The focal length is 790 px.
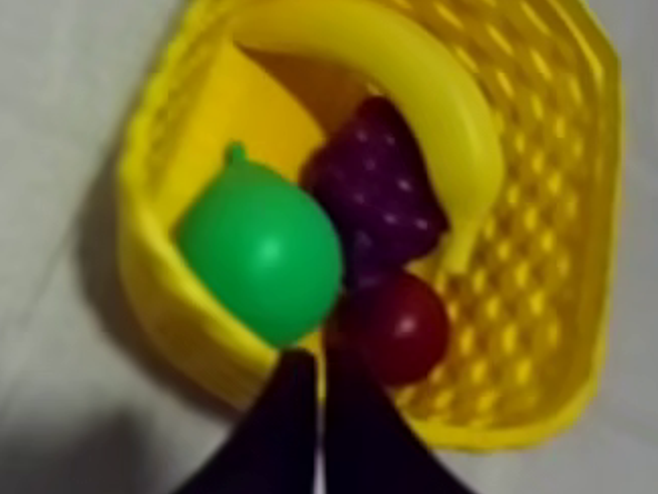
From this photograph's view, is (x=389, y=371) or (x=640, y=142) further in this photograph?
(x=640, y=142)

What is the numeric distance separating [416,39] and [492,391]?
0.462 feet

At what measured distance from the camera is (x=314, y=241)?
26.8cm

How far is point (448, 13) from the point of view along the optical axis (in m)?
0.358

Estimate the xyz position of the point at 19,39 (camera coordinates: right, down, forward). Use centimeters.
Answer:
(-13.0, -8.5, 30.3)

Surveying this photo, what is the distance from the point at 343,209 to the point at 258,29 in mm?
95

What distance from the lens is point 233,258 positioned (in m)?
0.256

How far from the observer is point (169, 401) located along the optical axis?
11.49 inches

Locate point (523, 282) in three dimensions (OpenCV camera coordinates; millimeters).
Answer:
(80, 15, 320)

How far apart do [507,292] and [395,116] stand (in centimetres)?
8.7

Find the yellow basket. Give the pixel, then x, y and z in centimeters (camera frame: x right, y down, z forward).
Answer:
(553, 219), at (9.4, -1.1, 32.2)

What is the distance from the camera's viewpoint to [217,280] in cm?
25.6

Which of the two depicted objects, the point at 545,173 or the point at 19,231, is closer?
the point at 19,231

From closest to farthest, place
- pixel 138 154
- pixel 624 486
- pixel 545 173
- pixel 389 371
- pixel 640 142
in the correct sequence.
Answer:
1. pixel 138 154
2. pixel 389 371
3. pixel 545 173
4. pixel 624 486
5. pixel 640 142

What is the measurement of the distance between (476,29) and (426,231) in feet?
0.356

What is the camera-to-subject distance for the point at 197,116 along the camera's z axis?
0.331 meters

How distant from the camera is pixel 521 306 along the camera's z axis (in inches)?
12.24

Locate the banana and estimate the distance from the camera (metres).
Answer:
(403, 73), 0.304 metres

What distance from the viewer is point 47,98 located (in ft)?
0.994
